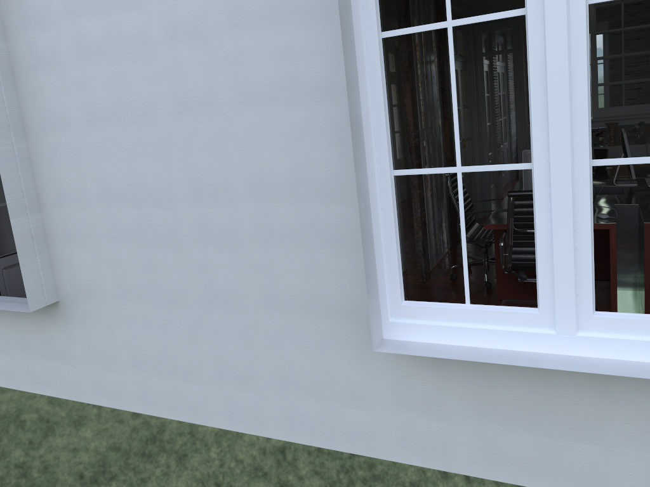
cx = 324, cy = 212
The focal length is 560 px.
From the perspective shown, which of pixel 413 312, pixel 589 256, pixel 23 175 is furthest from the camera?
pixel 23 175

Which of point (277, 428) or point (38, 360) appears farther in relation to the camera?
point (38, 360)

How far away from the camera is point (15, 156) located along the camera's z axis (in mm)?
3310

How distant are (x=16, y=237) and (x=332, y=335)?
78.6 inches

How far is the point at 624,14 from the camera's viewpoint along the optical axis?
22.6 ft

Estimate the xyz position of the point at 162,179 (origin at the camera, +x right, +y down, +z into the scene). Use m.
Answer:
(-0.86, -0.17, 2.98)

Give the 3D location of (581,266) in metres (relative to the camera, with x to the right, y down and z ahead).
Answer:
(0.93, 0.20, 2.05)

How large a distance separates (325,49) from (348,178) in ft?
1.86

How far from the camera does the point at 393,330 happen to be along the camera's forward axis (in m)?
2.42

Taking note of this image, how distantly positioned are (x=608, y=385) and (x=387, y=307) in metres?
0.91

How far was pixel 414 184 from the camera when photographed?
5101mm

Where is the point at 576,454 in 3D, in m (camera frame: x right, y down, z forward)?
(1.04, 1.01, 2.33)

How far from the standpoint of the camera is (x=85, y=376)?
11.8 feet

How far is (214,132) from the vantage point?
277 cm

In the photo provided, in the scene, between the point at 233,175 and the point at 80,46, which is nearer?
the point at 233,175

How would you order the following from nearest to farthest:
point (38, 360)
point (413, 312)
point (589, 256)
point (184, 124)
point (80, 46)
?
1. point (589, 256)
2. point (413, 312)
3. point (184, 124)
4. point (80, 46)
5. point (38, 360)

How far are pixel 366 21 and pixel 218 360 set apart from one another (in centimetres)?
194

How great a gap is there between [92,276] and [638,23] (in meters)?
6.81

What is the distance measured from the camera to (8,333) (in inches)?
152

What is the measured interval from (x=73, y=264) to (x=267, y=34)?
192cm

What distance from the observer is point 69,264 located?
344cm

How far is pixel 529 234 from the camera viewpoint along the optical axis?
383 centimetres

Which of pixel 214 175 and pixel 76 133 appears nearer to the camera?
pixel 214 175
